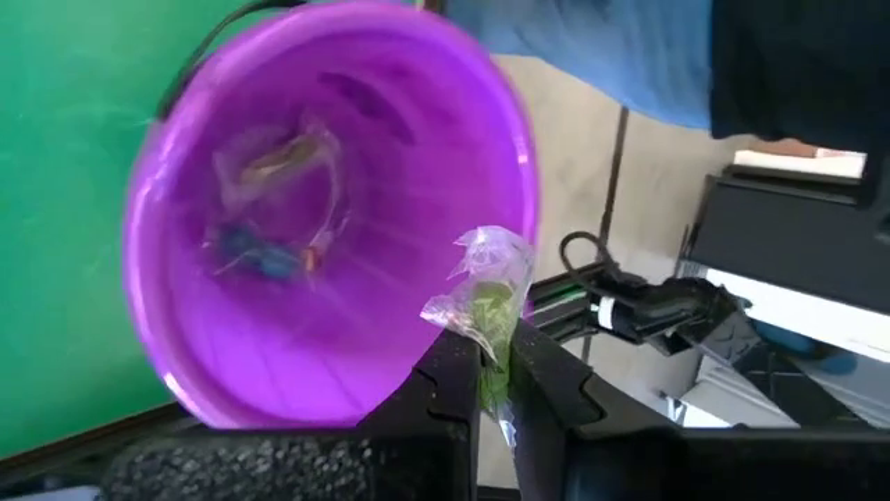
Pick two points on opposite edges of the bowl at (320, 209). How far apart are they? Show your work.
True span: about 15.0 cm
Opposite edges: (161, 379), (470, 39)
Span in pixels = sqrt((470 - 161)^2 + (379 - 39)^2) = 459 px
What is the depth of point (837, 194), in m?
2.325
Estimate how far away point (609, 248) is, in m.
2.232
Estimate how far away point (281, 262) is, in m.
0.264
